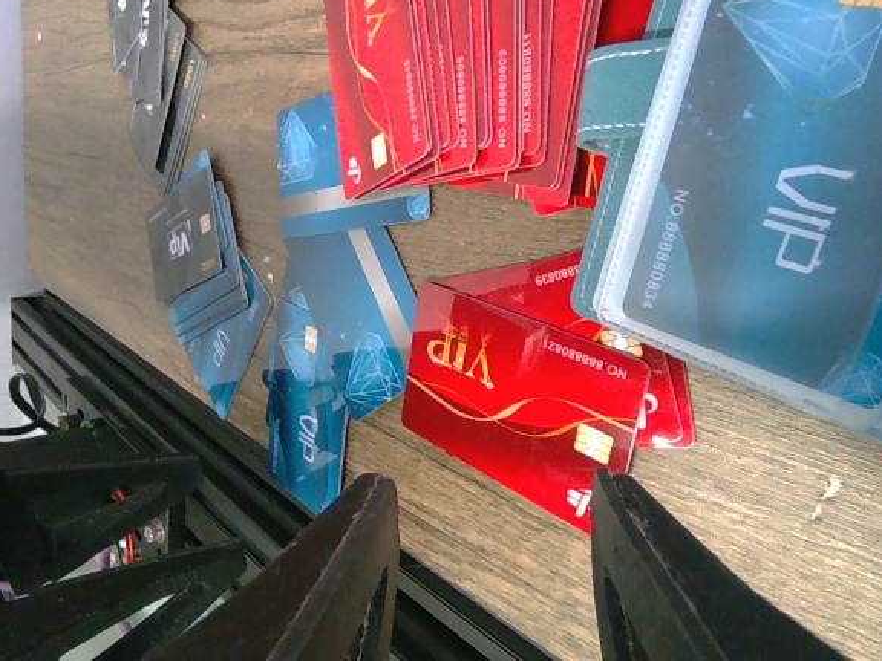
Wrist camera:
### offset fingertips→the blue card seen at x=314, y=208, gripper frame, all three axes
72 mm to the left; 0 mm up; 161 mm forward

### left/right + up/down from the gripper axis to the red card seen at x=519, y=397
8 mm to the right; 33 mm down

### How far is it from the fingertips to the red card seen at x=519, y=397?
85 mm

